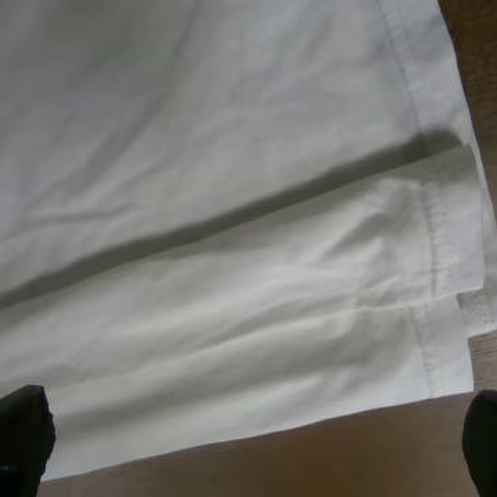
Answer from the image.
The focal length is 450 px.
The white cloth at (64,131) is to the right of the end effector, true? No.
Tell me whether the jaws would still fall short of the white cloth at (64,131) once pushed 8 centimetres along their axis. Yes.
